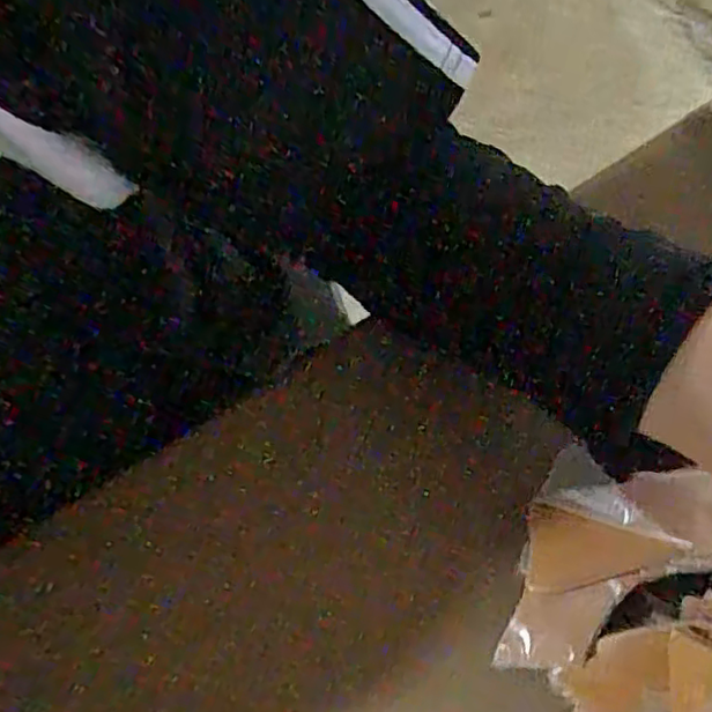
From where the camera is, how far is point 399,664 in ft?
1.06

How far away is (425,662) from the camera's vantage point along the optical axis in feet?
1.05

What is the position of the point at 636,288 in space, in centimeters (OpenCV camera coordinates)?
(10.6, -2.5, 26.9)

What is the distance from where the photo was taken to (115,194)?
0.915 ft

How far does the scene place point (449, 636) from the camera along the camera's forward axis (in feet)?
1.05

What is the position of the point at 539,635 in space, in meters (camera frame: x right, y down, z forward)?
(0.073, 0.111, 0.284)

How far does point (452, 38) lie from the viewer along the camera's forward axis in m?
0.28

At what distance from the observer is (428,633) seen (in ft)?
1.06

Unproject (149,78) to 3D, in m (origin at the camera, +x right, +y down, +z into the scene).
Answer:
(-0.063, -0.090, 0.273)

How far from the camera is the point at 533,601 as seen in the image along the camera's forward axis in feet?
0.94

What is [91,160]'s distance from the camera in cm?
25.7

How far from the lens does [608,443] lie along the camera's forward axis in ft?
0.98
